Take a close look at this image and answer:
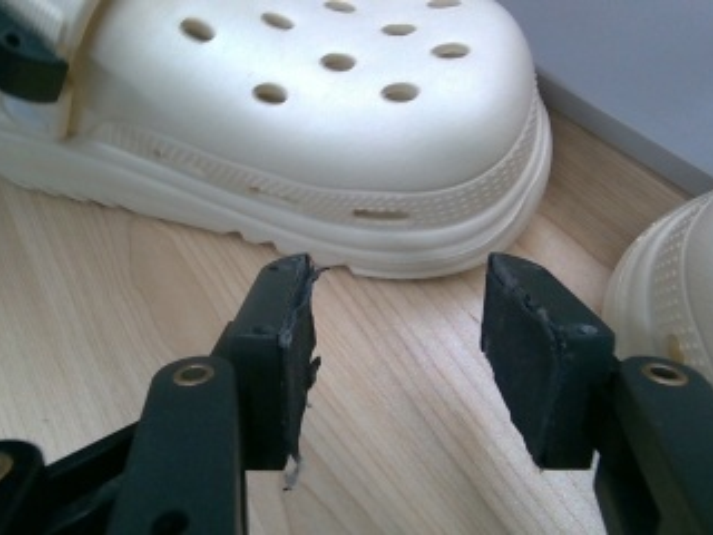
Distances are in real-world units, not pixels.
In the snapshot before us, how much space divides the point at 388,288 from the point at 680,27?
0.157 metres

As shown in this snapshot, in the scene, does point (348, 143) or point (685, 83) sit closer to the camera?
point (348, 143)

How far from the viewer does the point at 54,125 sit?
180mm

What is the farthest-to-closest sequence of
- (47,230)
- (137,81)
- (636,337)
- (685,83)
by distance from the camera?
(47,230) → (685,83) → (137,81) → (636,337)

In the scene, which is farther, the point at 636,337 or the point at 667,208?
the point at 667,208

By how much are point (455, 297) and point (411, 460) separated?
5.6 cm

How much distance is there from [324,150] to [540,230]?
8.3cm

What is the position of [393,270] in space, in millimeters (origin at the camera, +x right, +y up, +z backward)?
(13, -1, -172)

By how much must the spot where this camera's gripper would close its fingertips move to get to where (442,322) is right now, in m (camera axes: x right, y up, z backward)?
(0.020, -0.012, -0.053)

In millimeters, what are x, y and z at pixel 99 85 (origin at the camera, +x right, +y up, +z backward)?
(-85, 60, -160)

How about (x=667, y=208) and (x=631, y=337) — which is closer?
(x=631, y=337)

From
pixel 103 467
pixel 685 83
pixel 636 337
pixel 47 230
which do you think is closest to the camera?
pixel 103 467

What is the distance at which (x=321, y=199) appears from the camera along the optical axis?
158 mm

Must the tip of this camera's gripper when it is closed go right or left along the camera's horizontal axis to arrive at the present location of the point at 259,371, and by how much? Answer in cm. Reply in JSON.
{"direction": "left", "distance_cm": 2.4}

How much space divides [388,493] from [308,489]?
25mm

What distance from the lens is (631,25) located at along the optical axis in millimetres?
195

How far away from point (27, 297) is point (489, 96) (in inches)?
7.83

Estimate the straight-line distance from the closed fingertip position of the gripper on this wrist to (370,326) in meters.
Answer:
0.059

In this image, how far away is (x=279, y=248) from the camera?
0.615ft

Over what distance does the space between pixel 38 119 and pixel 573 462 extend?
0.665 feet

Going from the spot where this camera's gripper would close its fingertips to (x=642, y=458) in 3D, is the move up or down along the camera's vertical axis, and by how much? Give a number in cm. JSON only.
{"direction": "down", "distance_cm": 1.7}

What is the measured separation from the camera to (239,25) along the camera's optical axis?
153mm

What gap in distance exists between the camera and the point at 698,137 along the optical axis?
0.548ft

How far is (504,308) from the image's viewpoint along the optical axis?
0.301 feet

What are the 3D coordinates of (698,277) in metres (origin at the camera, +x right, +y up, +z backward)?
(0.073, -0.002, -0.103)

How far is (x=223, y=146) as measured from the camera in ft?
0.514

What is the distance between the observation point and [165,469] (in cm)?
5.4
